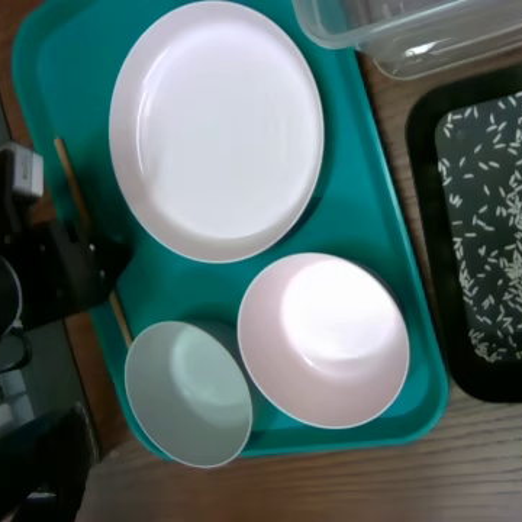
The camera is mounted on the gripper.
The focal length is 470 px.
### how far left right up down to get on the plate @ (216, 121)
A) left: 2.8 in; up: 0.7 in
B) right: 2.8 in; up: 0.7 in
A)

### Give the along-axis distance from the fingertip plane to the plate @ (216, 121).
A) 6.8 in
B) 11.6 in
B)

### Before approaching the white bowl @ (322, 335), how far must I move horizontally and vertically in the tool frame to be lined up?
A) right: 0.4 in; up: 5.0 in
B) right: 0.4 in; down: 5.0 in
B)

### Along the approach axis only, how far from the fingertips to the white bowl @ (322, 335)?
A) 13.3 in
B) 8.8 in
B)

